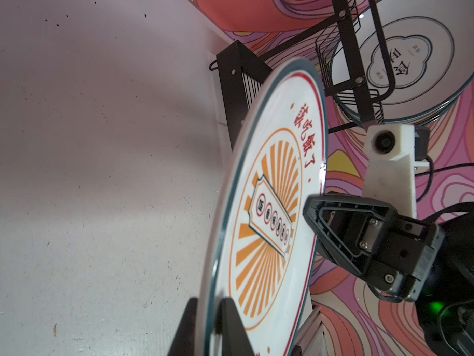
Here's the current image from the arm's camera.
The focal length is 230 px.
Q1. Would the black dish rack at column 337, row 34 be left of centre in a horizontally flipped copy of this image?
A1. yes

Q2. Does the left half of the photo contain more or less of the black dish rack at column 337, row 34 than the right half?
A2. less

